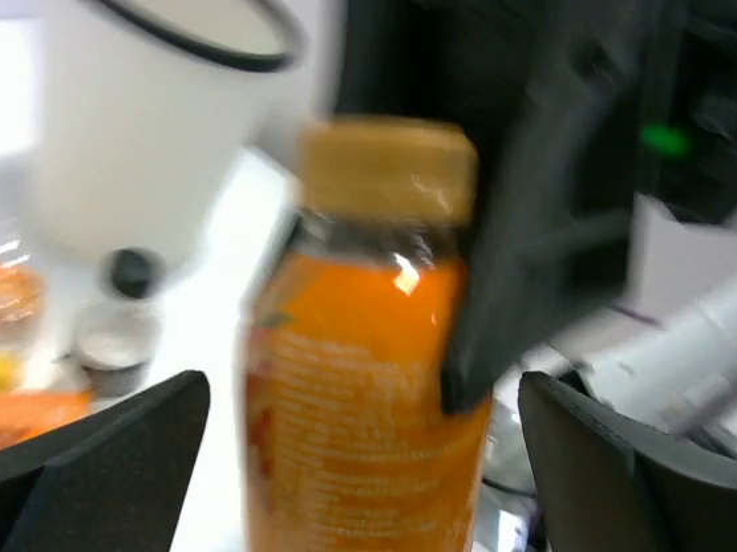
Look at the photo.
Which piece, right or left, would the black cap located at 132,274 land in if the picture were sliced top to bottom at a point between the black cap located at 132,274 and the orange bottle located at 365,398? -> left
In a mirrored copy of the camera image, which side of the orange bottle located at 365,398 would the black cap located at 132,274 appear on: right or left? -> right
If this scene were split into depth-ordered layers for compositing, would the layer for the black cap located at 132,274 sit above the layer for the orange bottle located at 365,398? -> no
